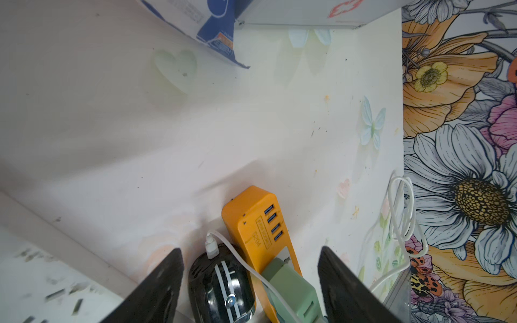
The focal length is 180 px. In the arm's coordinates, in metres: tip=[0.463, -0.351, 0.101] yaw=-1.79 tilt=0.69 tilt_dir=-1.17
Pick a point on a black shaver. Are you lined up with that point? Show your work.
Black shaver: at (221, 285)
Where the gripper would land if lowered vertically: (199, 207)
Error right in the image ≈ 0.008 m
Error up in the image ≈ -0.060 m
Image right, in the arm's axes = (cos(yaw), sin(yaw)) = (cos(-1.79), sin(-1.79)) = (-0.217, -0.976)
Image up, in the arm's axes = (-sin(yaw), cos(yaw)) = (0.976, -0.217)
Move = error right × image right + error up × image up = 0.008 × (-0.217, -0.976) + (-0.060) × (0.976, -0.217) = (-0.060, 0.005) m
New position = tip + move = (0.463, -0.351) + (-0.060, 0.005) = (0.403, -0.346) m
Distance to move = √((-0.060)² + 0.005²) = 0.060 m
Lined up (within 0.02 m)? 0.060 ≥ 0.02, so no
